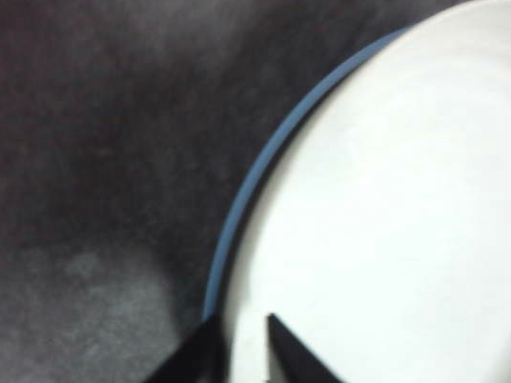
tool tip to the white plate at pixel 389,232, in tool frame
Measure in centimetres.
Right 5.3cm, then up 1.2cm, then forward 4.4cm.
